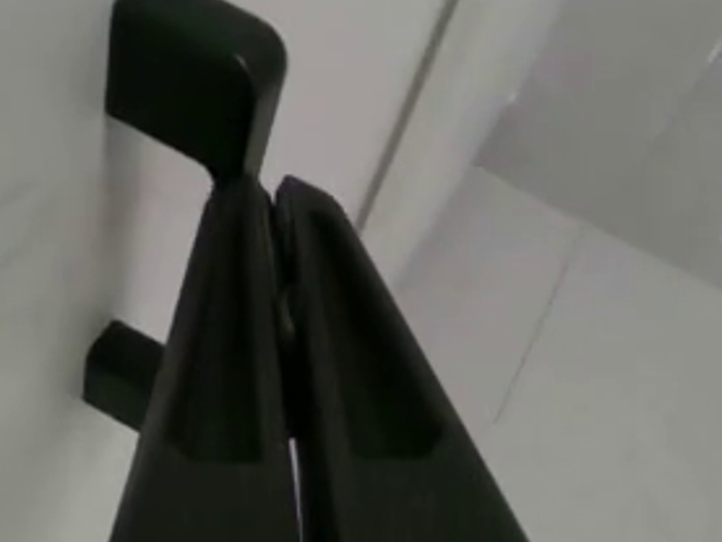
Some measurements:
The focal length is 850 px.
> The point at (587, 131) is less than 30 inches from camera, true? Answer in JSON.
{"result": false}
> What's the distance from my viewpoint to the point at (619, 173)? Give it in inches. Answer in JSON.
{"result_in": 44.2}
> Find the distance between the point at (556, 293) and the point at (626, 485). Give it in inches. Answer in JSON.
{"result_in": 9.3}
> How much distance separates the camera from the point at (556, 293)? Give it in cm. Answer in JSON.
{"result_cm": 104.3}
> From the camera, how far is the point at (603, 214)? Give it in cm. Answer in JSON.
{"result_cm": 115.2}
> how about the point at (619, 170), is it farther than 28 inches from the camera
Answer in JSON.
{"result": true}
